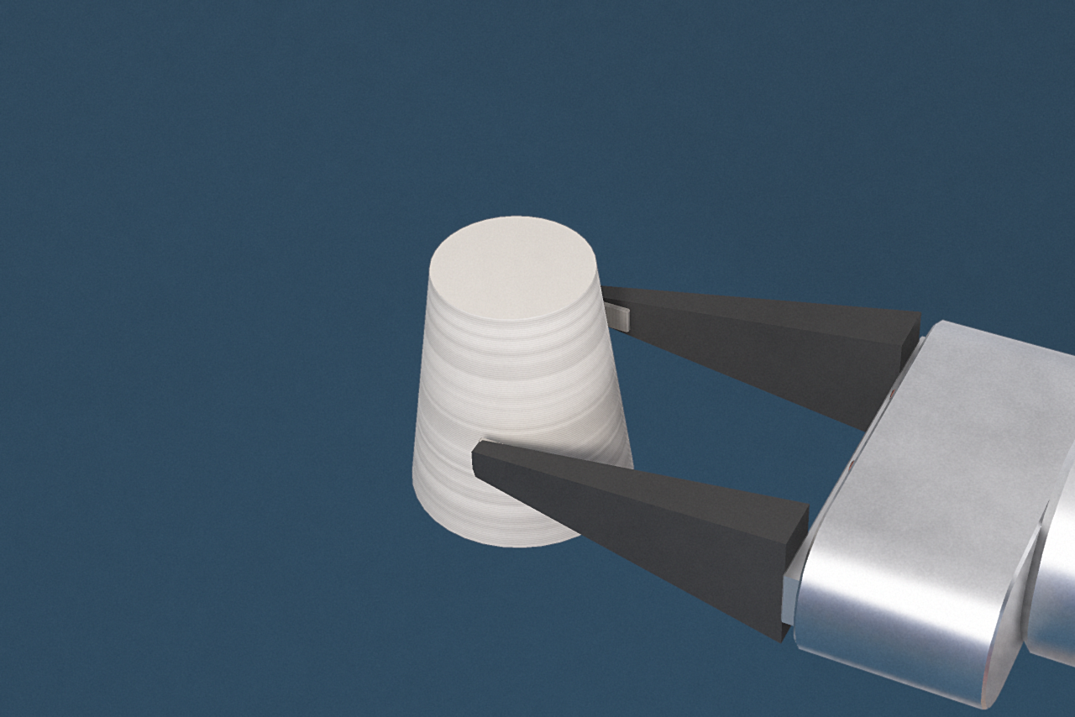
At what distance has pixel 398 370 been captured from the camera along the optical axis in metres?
2.588

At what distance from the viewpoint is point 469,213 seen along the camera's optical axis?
2810mm

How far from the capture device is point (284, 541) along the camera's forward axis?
2.382 metres

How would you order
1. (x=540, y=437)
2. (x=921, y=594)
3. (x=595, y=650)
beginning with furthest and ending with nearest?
1. (x=595, y=650)
2. (x=540, y=437)
3. (x=921, y=594)

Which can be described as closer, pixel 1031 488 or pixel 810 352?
pixel 1031 488

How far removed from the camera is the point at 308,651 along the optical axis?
226.9cm

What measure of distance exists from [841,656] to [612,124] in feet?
7.643

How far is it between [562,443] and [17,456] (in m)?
1.823

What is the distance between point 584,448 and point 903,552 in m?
0.123

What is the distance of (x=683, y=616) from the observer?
2320mm

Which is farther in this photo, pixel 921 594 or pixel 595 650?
pixel 595 650

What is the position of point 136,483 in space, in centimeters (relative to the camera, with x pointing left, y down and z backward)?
(41.0, 12.8, -244.0)

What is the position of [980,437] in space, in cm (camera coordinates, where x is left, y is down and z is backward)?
(-12.6, 2.2, -68.0)

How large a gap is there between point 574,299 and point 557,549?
1693mm

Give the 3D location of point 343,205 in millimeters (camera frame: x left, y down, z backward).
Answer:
(228, -181, -2815)

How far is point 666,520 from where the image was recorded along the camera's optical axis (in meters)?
0.678

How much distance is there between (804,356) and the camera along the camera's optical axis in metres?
0.738

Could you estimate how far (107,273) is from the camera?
270.2cm

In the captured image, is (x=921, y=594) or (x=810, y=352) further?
(x=810, y=352)

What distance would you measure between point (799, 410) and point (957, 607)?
192.8cm

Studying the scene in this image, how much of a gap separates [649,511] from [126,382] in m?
1.938

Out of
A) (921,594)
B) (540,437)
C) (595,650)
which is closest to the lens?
(921,594)

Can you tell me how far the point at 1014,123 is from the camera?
2990 mm
